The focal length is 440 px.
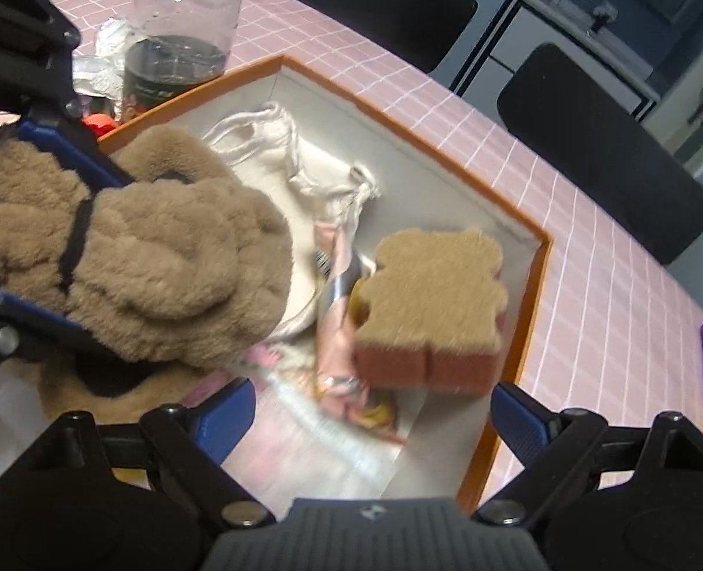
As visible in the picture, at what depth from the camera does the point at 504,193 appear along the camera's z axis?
1.591 feet

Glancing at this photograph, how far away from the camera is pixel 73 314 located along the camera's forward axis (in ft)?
0.386

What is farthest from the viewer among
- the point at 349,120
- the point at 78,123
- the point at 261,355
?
the point at 349,120

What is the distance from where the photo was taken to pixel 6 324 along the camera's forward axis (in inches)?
3.72

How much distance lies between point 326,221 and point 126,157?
0.489ft

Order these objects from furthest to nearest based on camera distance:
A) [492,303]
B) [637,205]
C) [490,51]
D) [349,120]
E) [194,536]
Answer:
[490,51] > [637,205] > [349,120] > [492,303] > [194,536]

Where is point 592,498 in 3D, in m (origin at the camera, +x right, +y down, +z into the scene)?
(0.039, 0.035, 0.058)

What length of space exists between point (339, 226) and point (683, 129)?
1.805 metres

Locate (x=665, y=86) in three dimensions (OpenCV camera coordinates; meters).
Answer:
(1.345, -0.866, 1.399)

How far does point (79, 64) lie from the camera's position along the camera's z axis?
28.1 centimetres

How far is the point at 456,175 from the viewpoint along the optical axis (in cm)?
26.9

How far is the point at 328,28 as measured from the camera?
57.3cm

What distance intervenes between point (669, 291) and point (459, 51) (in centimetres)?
154.9

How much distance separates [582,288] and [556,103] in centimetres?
34.7

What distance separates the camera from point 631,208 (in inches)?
23.53

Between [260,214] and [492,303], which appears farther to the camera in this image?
[492,303]

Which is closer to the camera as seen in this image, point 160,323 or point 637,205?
point 160,323

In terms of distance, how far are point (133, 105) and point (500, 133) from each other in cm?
50.5

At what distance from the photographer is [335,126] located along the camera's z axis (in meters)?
0.281

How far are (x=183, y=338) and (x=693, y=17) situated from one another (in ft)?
8.228

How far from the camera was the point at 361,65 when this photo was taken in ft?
1.757

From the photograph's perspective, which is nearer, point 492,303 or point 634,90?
point 492,303

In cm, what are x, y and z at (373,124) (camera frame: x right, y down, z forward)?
(1.4, -10.4, 27.1)
